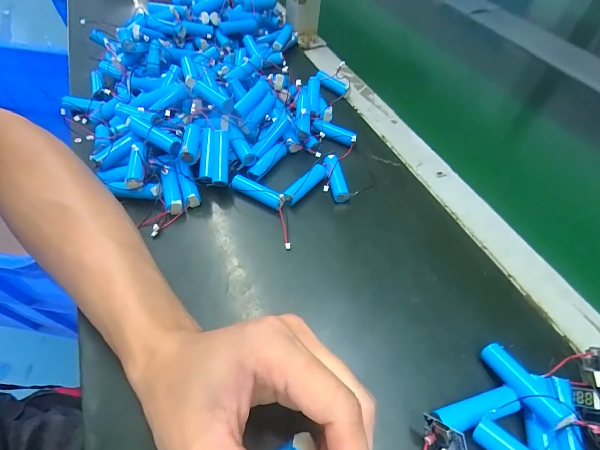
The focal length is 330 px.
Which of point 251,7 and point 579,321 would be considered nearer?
point 579,321

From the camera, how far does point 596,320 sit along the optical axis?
23.7cm

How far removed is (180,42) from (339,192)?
0.986ft

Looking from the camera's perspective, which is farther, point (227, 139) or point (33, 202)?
point (227, 139)

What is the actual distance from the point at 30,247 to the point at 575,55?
1123 mm

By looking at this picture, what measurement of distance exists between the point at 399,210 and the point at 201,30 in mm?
362

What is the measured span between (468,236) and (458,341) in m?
0.098

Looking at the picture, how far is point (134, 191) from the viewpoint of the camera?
0.916 feet

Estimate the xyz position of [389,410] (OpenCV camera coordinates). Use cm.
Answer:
(5.5, 11.4, 19.9)

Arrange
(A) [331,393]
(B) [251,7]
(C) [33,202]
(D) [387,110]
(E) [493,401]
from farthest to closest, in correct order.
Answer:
1. (B) [251,7]
2. (D) [387,110]
3. (C) [33,202]
4. (E) [493,401]
5. (A) [331,393]

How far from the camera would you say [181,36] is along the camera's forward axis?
40.6cm

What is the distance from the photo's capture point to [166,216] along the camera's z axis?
0.277 metres

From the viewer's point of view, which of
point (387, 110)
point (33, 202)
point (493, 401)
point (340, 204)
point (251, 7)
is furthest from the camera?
point (251, 7)

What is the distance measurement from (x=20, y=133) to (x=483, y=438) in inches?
14.42

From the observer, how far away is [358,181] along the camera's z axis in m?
0.304

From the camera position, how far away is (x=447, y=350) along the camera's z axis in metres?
0.221

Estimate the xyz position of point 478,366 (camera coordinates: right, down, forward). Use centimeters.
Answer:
(11.8, 9.3, 21.6)

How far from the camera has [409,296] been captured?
24.2 centimetres

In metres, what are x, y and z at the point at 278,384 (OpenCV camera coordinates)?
(-0.009, 0.063, 0.130)

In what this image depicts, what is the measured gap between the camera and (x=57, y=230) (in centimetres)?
21.0

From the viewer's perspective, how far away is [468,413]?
18.8 centimetres

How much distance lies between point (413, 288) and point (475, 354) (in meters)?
0.058

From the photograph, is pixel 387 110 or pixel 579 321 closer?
pixel 579 321
